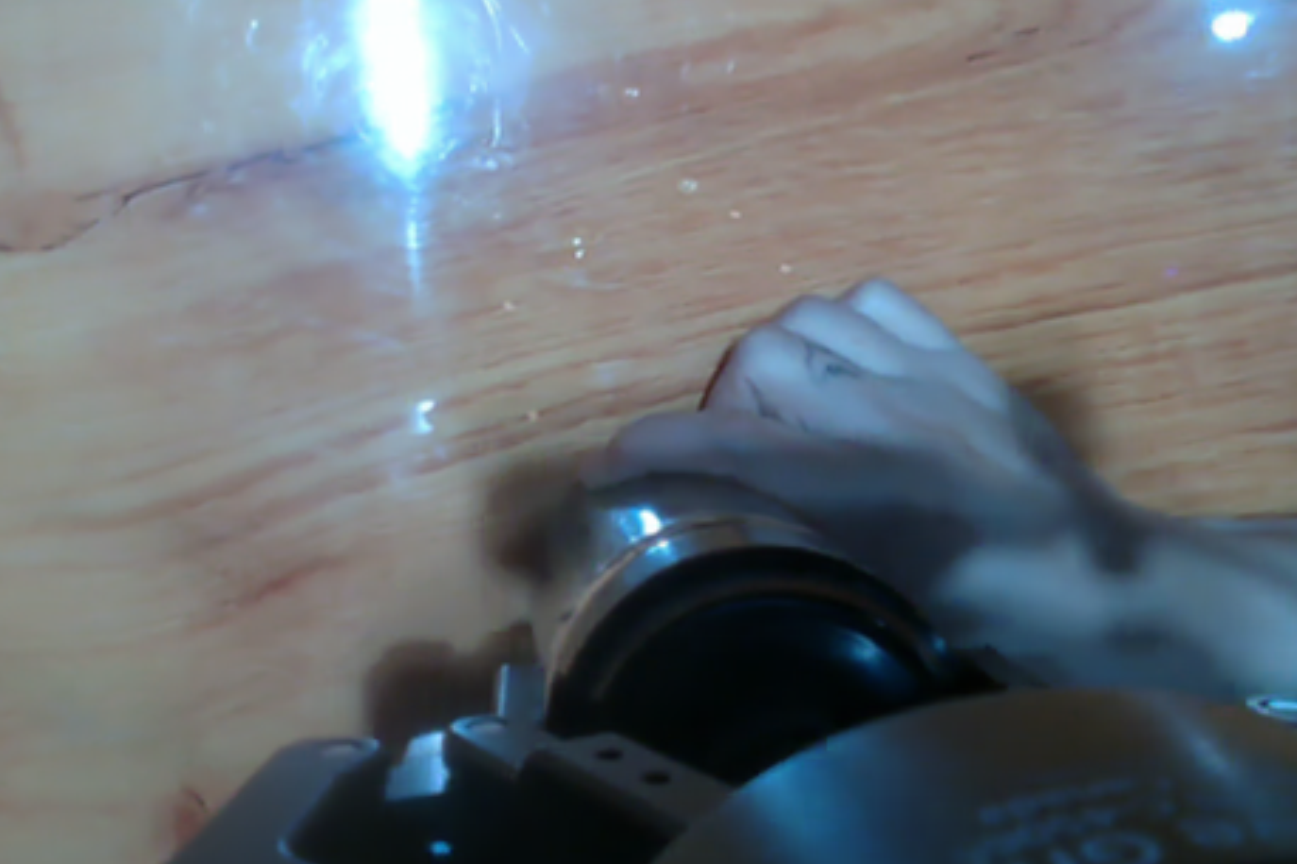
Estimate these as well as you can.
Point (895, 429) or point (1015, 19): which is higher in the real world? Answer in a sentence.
Of point (895, 429) and point (1015, 19), point (895, 429) is higher.
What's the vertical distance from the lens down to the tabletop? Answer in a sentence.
The lens's height over the tabletop is 29.2 cm.
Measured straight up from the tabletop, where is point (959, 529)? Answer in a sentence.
Point (959, 529) is 5.1 cm above the tabletop.
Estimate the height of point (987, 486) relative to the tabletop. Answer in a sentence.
Measured up from the tabletop, point (987, 486) is at 4.5 cm.
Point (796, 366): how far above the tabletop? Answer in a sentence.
Measured up from the tabletop, point (796, 366) is at 2.6 cm.
